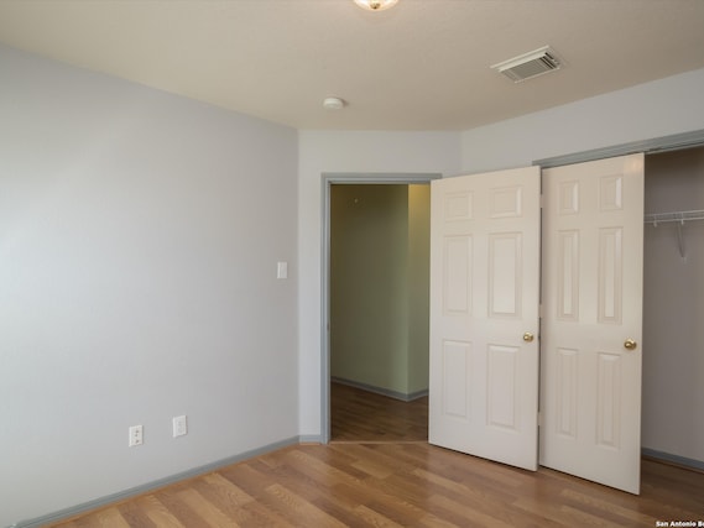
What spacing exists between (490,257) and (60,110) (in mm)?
2720

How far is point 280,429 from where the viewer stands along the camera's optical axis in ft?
10.7

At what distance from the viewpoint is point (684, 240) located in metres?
2.84

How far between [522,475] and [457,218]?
179 centimetres

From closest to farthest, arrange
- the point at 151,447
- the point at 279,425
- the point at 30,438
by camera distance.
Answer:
the point at 30,438 → the point at 151,447 → the point at 279,425

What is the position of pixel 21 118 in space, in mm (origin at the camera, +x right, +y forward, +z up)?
(-1663, 2205, 736)

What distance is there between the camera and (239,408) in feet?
9.94

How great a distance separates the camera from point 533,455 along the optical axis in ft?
9.15

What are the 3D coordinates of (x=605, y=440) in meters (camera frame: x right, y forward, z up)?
(1.57, 2.58, -1.09)

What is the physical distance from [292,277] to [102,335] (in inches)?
52.6

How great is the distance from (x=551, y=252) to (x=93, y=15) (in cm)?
280

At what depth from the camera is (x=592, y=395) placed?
2631 millimetres

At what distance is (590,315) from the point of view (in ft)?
8.65

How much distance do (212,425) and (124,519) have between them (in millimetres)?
696

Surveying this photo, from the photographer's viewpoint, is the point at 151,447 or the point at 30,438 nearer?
the point at 30,438

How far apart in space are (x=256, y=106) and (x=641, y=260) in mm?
2619

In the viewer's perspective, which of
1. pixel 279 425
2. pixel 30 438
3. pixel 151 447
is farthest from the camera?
pixel 279 425

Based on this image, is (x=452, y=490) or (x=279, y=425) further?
(x=279, y=425)

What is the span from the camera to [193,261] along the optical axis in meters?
2.80

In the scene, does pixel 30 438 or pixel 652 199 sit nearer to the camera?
pixel 30 438

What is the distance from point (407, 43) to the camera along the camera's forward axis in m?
2.05

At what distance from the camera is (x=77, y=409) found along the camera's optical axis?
2.36 meters

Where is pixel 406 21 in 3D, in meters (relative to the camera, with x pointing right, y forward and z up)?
(0.24, 1.87, 1.07)
